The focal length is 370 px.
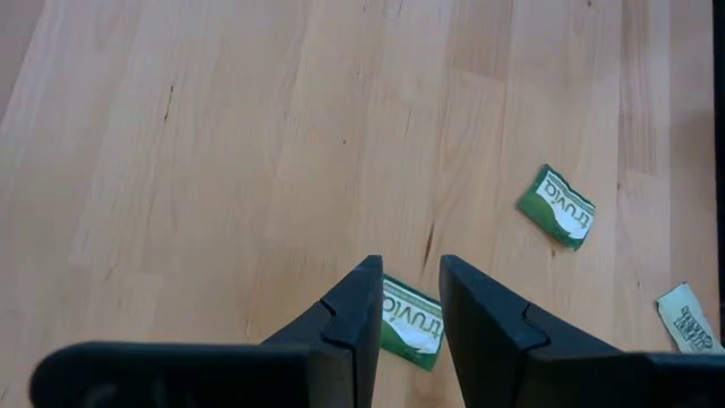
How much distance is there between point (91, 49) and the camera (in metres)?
0.202

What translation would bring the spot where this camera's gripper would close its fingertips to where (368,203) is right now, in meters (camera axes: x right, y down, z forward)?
(-0.008, -0.022, 0.114)

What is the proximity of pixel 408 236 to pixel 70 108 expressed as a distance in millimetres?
201

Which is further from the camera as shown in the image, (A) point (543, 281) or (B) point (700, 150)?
(B) point (700, 150)

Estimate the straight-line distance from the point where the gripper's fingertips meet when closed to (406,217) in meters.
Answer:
0.119

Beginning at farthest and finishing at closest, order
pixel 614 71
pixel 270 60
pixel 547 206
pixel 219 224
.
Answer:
pixel 614 71 > pixel 547 206 > pixel 270 60 > pixel 219 224

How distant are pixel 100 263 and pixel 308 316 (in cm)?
17.3

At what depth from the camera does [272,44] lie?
22.6 centimetres

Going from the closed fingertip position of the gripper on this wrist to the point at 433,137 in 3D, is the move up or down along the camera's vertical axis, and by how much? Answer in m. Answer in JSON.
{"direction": "up", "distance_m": 0.065}

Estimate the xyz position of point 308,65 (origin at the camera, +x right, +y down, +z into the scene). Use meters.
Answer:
(-0.036, -0.089, 0.229)

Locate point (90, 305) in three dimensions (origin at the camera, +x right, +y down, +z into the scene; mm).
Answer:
(-139, 49, 183)

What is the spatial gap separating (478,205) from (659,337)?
16.3cm

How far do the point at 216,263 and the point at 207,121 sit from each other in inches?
3.19

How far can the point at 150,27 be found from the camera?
211mm

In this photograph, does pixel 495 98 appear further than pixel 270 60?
Yes

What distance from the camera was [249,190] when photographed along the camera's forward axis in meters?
0.209

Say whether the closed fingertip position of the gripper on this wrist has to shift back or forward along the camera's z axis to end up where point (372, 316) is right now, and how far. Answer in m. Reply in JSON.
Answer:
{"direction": "back", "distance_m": 0.029}

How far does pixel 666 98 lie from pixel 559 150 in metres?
0.119

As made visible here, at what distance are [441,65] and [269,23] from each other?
0.380 feet

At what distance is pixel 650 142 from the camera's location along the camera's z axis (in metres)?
0.281

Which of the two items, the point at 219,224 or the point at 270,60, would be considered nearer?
the point at 219,224

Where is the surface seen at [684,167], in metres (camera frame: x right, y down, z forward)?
(0.251, -0.032, 0.284)

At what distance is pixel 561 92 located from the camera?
0.270m

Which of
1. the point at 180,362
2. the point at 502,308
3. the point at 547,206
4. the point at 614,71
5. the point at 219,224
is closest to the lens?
the point at 180,362

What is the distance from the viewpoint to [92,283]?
0.184 m

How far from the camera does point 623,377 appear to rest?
0.113 feet

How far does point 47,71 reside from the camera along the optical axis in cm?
19.5
